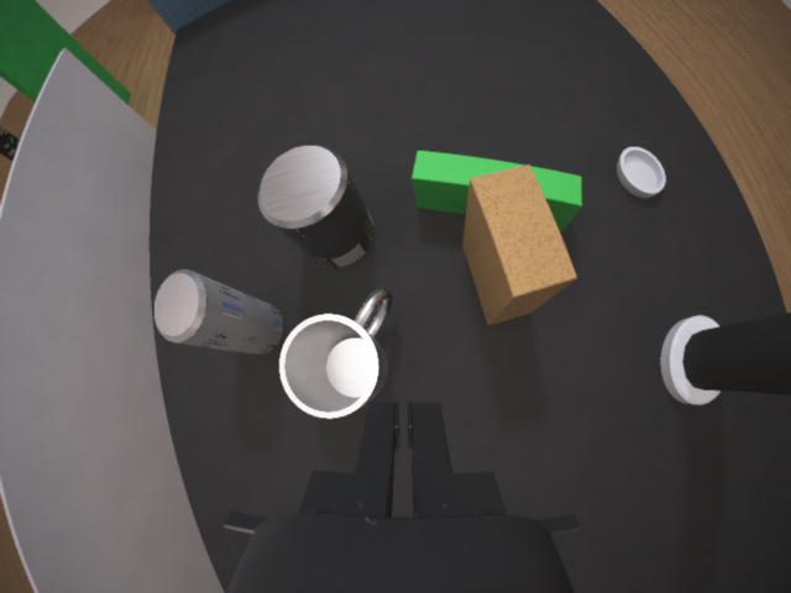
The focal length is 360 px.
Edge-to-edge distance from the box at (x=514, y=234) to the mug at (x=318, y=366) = 7 cm
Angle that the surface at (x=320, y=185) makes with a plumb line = 90°
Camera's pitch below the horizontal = 76°
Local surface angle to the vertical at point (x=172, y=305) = 90°
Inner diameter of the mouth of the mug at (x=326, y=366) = 7 cm
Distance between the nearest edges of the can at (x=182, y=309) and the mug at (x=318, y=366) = 4 cm
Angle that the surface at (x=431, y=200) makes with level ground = 90°
